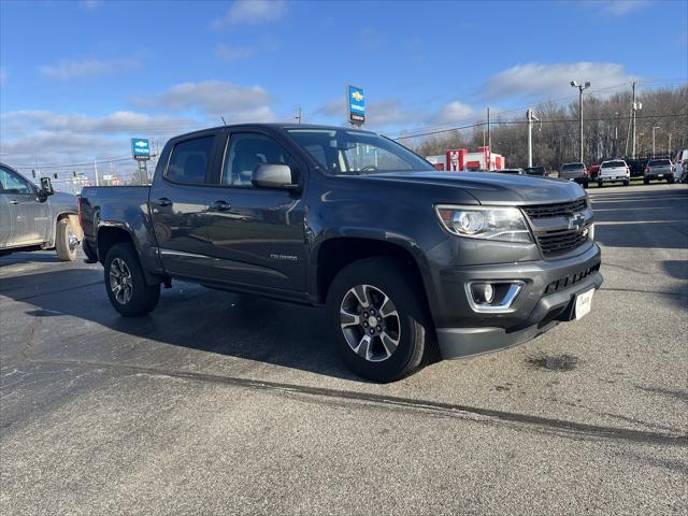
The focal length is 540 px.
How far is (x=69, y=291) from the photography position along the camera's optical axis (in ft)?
27.4

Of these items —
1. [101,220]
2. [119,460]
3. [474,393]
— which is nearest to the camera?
[119,460]

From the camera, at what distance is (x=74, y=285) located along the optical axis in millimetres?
8938

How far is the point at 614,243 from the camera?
32.3 ft

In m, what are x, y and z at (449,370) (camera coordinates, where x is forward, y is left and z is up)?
(4.04, -0.79, -0.84)

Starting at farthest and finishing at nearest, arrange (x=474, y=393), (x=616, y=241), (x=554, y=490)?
(x=616, y=241) > (x=474, y=393) > (x=554, y=490)

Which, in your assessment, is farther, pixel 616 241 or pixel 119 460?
pixel 616 241

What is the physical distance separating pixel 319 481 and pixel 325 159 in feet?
8.13

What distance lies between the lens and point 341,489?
8.63ft

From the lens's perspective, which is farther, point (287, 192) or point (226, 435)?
point (287, 192)

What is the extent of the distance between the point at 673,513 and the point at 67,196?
12.5 metres

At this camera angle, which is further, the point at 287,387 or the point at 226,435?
the point at 287,387

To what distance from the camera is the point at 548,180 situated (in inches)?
162

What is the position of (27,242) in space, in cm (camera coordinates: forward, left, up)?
(1062, 619, 30)

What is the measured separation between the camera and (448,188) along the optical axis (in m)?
3.41

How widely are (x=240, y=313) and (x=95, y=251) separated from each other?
2.07 m

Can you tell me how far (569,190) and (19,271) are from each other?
10989 millimetres

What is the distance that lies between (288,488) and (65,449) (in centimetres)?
149

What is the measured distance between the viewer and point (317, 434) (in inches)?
126

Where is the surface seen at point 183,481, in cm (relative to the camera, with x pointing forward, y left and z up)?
(280, 83, -115)

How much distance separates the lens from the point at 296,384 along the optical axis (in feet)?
13.1

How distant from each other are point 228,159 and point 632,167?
54216 millimetres

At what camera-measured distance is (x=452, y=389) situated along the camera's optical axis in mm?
3699
